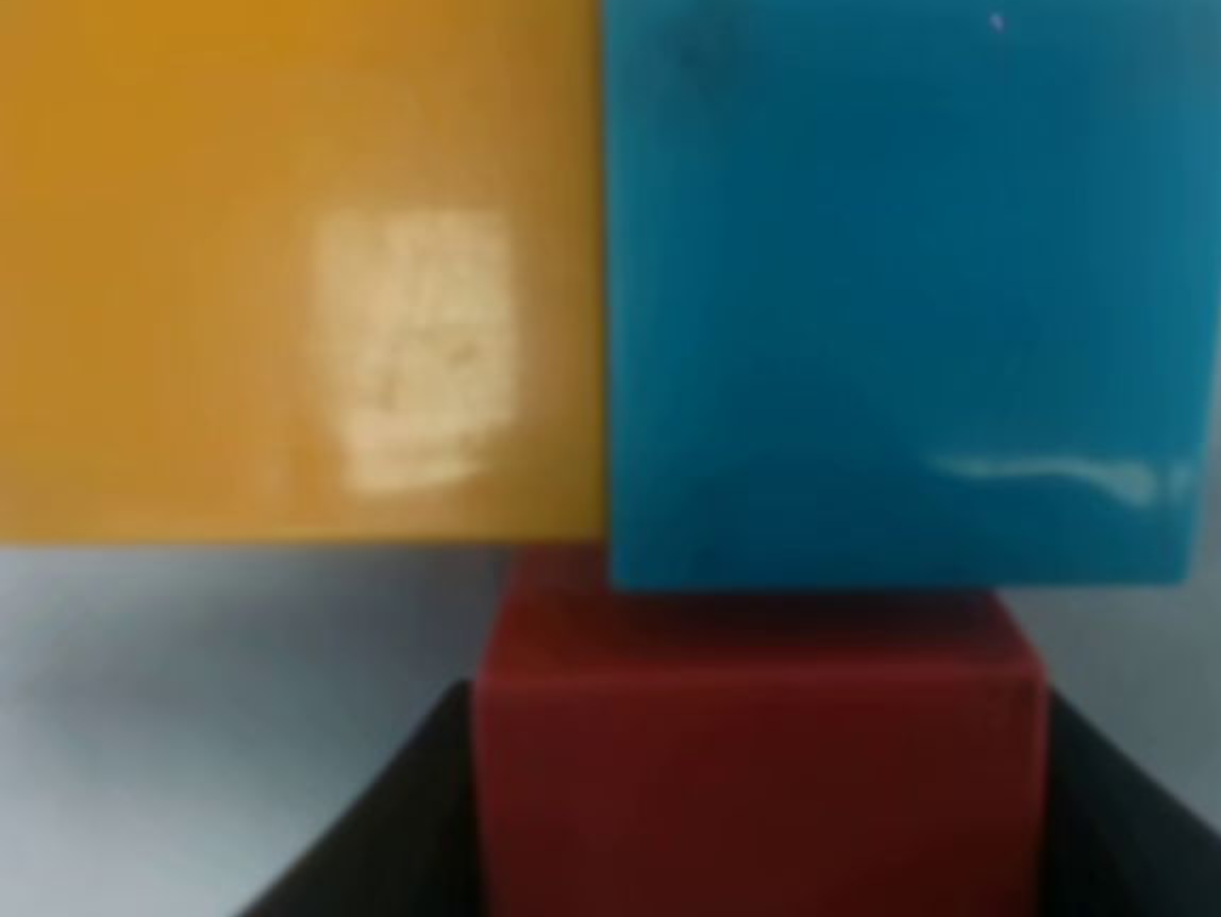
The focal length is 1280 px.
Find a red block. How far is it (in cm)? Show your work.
Location: (745, 758)
Endpoints: (475, 734), (1043, 734)
Apparent size = 1043 - 475 = 568 px
Physical size: about 4.3 cm
Depth = focal length * physical size / apparent size = 1280 * 4.3 / 568 = 9.7 cm
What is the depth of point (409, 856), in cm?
9.0
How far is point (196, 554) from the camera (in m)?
0.126
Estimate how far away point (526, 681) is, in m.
0.095
